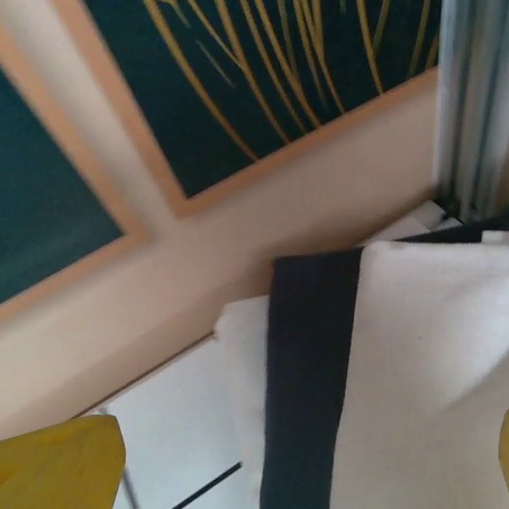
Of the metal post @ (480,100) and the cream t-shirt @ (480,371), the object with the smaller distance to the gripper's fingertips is the cream t-shirt.
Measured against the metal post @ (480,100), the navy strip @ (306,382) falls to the left in the image.
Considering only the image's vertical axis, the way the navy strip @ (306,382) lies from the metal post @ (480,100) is down.
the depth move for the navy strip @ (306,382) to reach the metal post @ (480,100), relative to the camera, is farther
